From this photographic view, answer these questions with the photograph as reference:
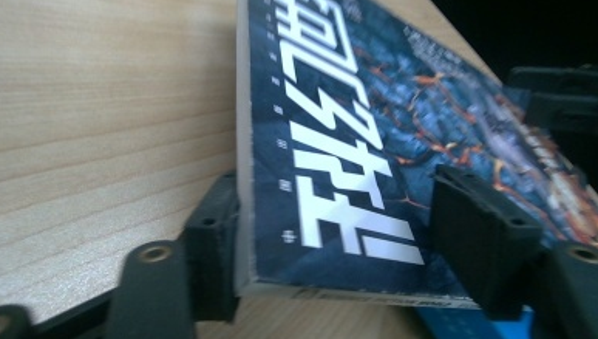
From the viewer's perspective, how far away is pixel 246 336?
119 millimetres

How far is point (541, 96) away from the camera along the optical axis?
22.8cm

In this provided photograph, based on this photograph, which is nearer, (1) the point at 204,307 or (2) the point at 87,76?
(1) the point at 204,307

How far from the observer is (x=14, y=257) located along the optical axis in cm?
9.8

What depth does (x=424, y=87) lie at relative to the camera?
0.182 meters

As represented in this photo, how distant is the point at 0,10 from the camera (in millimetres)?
137

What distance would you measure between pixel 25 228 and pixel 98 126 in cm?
4.5

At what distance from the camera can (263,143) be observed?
0.084 meters

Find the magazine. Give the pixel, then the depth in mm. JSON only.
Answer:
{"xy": [353, 141], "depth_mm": 103}

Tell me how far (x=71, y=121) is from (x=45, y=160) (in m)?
0.019

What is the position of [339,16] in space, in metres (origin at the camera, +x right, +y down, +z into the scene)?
(0.021, -0.081, 0.176)

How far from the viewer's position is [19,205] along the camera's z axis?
0.347 feet

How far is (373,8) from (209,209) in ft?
0.612

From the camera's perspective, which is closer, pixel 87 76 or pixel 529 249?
pixel 529 249

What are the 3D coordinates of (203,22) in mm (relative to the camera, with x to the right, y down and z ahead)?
(-56, -85, 197)

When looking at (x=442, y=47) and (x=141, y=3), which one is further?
(x=442, y=47)

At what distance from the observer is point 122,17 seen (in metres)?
0.167
